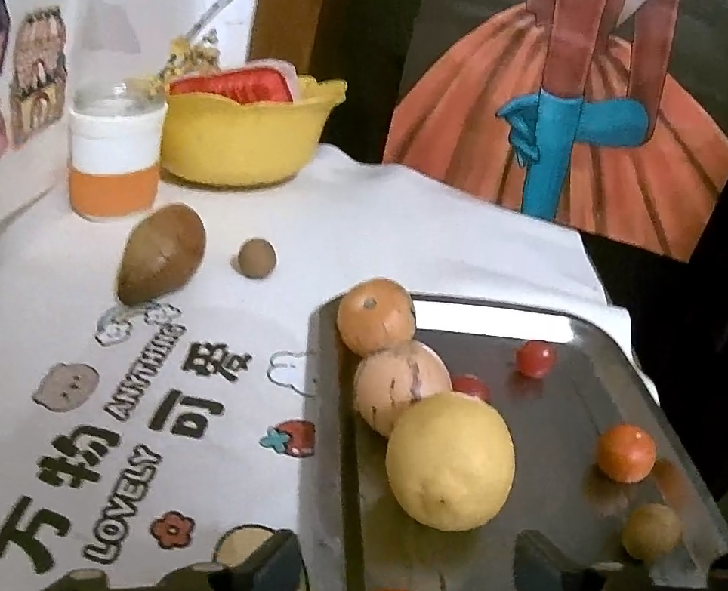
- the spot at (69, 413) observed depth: 251 millimetres
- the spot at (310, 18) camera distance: 617 millimetres
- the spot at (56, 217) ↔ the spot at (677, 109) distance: 907 millimetres
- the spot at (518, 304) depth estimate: 390 millimetres
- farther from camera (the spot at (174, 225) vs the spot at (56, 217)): The spot at (56, 217)
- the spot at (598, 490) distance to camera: 261 millimetres
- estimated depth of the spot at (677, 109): 813 millimetres
